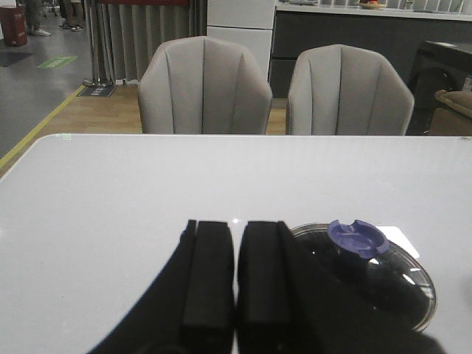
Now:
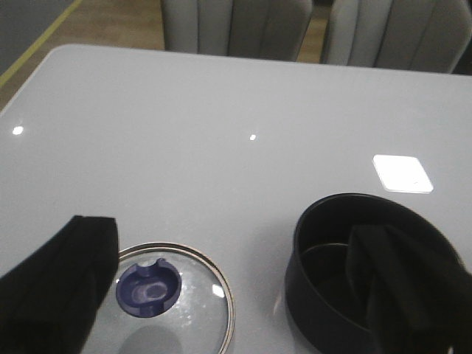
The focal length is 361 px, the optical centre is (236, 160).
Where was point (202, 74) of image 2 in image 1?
[178, 151]
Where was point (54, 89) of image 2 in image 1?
[39, 172]
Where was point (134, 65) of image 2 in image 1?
[115, 147]
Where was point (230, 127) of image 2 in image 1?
[206, 192]
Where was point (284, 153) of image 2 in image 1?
[256, 210]
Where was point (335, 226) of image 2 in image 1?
hidden
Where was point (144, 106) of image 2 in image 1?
[125, 180]
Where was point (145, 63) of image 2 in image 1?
[125, 145]
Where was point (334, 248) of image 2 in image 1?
hidden
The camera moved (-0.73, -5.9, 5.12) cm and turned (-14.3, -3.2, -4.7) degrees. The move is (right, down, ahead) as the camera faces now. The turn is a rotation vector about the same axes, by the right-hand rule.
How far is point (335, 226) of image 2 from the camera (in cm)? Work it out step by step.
Match in image 1: hidden, so can't triangulate
Depth ≈ 44.3 cm
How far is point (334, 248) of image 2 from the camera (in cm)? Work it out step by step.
Match in image 1: hidden, so can't triangulate
Depth ≈ 45.7 cm
